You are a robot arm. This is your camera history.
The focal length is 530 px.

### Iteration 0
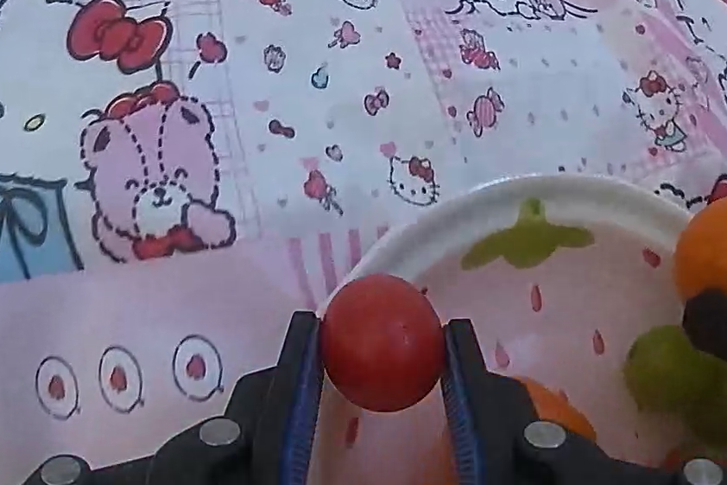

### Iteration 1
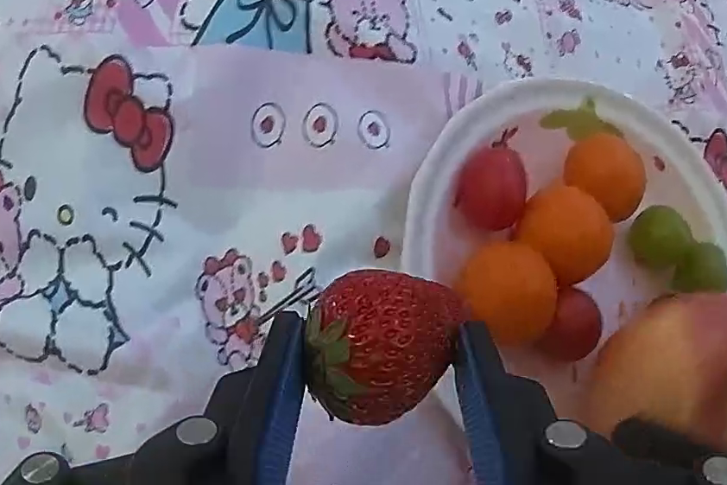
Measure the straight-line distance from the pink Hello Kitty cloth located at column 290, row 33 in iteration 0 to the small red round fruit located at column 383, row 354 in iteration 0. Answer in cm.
That's roughly 12.9 centimetres.

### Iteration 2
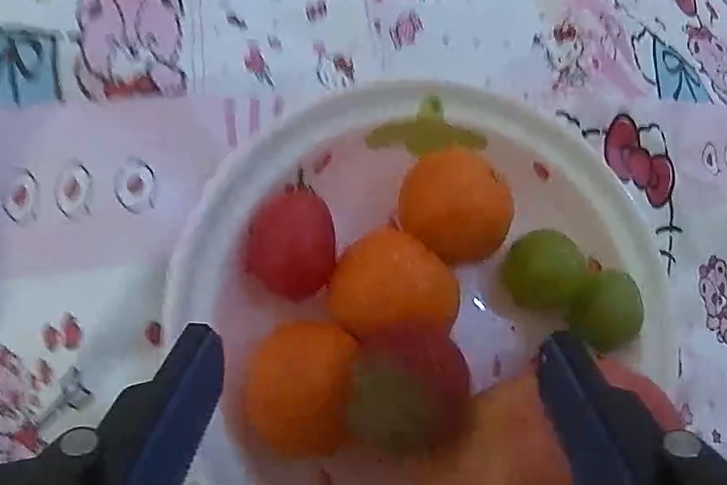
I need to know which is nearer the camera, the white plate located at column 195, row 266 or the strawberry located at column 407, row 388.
Looks like the strawberry.
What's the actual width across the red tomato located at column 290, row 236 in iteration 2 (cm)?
3.2 centimetres or so.
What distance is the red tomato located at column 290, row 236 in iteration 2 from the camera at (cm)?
I'd estimate 16.7 centimetres.
